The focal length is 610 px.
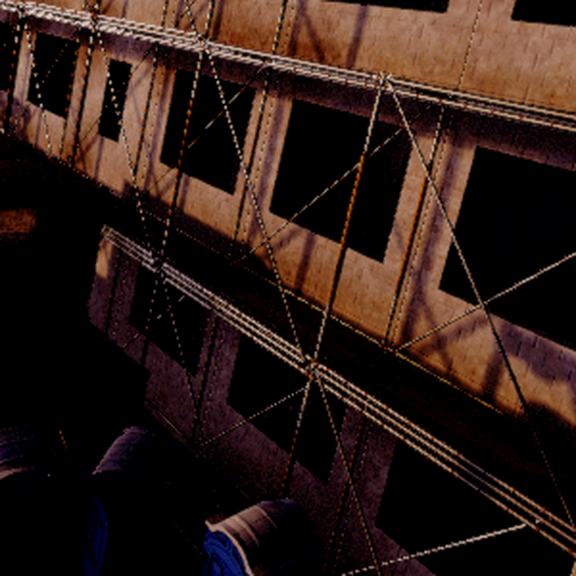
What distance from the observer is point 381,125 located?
19.4 meters

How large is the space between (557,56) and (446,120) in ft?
6.04

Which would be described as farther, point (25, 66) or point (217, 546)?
point (25, 66)

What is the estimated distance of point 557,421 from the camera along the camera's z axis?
7.94 m

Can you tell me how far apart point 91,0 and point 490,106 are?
42.4 ft

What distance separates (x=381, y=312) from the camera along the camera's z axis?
391 inches

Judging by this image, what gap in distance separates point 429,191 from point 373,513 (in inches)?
206

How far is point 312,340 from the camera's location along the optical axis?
30.8ft

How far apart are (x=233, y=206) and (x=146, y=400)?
507cm

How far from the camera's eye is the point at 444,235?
8919 millimetres

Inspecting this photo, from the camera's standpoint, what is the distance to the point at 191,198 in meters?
13.5

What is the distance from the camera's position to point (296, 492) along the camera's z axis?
11.7 meters

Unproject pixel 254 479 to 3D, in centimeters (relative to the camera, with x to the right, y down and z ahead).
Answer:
(-56, 352, 1251)

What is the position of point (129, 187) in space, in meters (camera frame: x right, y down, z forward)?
(-3.82, -2.57, 15.37)

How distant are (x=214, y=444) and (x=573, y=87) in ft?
32.0

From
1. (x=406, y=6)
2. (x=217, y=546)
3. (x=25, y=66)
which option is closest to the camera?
(x=217, y=546)

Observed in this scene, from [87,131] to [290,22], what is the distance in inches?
316

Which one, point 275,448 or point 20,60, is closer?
point 275,448

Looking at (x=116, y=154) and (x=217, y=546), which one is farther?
(x=116, y=154)

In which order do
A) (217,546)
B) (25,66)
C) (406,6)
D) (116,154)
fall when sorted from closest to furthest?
(217,546), (116,154), (406,6), (25,66)

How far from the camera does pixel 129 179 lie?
15361 millimetres

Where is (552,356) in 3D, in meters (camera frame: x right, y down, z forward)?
(3.46, 0.86, 7.90)

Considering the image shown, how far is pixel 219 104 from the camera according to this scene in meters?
15.3
